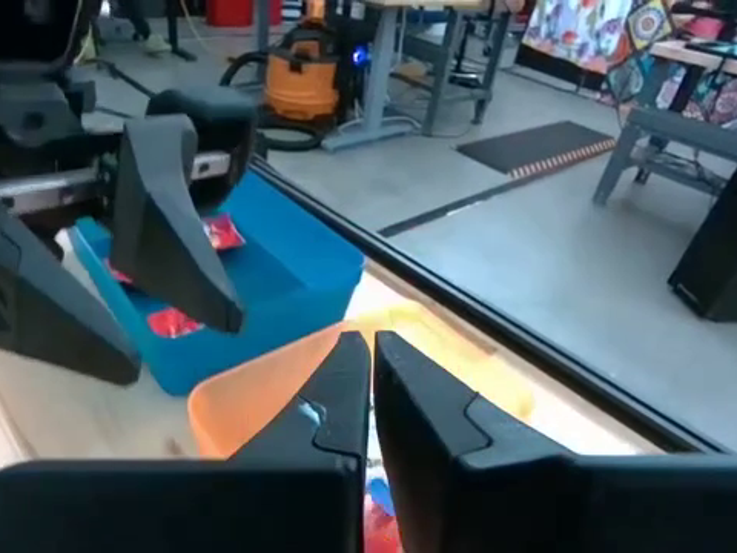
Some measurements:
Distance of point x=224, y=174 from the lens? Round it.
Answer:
0.2 metres or so.
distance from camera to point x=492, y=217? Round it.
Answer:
Point x=492, y=217 sits about 2.6 metres away.
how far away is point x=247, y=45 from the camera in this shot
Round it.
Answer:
4.2 metres, roughly.
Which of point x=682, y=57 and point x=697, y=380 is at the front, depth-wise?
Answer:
Point x=697, y=380 is the nearer one.
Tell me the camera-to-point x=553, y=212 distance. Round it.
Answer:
About 2.7 metres.
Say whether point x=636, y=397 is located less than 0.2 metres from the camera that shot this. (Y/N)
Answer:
N
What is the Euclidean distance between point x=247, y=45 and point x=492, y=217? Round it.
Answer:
About 2.9 metres.
